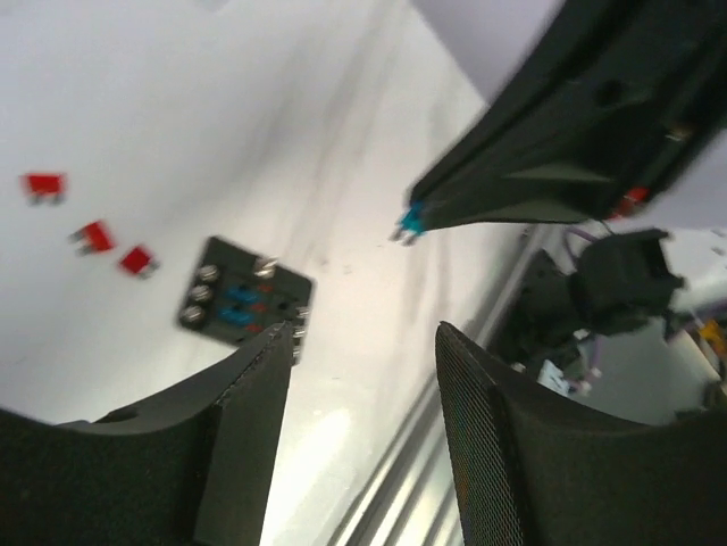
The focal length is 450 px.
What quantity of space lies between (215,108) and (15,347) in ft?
0.719

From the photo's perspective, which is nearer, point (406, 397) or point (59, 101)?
point (59, 101)

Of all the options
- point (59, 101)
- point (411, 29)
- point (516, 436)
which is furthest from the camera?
point (411, 29)

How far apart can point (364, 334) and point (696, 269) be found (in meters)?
0.285

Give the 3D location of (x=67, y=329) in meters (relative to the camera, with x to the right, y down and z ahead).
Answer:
(-0.163, 0.030, 0.243)

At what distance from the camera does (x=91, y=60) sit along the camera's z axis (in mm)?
304

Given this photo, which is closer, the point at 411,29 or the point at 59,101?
the point at 59,101

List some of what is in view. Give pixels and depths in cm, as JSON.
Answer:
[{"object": "tiny blue fuse", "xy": [411, 220], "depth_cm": 19.0}]

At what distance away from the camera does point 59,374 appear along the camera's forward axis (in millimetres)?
233

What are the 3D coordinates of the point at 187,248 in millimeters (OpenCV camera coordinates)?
(-118, -18, 299)

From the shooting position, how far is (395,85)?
0.509 metres

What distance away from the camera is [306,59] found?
43.5cm

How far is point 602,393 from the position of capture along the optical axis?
537 millimetres

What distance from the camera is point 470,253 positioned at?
480 mm

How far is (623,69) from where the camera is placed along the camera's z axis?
143mm

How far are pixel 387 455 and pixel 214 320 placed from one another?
16.7 centimetres

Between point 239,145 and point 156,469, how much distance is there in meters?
0.323

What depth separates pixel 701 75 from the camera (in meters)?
0.144
